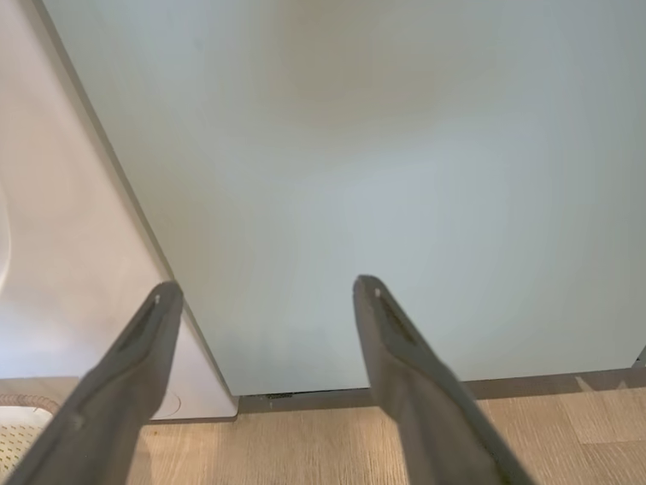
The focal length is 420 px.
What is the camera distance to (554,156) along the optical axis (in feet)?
0.929

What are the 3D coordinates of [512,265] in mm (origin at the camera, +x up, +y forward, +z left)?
(-18, 346, -145)

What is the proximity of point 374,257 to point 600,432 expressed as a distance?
14.43 inches

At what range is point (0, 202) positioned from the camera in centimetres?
28.3

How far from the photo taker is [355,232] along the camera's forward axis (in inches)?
12.35

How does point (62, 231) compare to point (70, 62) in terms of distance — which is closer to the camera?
point (70, 62)

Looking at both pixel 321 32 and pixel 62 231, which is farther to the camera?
pixel 62 231

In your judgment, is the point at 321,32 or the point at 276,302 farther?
the point at 276,302

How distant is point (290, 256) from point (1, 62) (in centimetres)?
22.5

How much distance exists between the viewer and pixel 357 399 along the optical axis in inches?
20.91

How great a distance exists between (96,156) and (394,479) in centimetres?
44.1

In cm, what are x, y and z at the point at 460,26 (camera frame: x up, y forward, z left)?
(11.3, 22.6, -7.1)

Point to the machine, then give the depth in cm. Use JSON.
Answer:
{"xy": [6, 188], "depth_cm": 26.7}

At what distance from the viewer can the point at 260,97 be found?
0.790ft

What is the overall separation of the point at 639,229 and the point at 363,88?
0.782 ft

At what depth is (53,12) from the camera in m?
0.199

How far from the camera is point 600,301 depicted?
381 millimetres

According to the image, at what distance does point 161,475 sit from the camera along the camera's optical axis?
1.586 ft
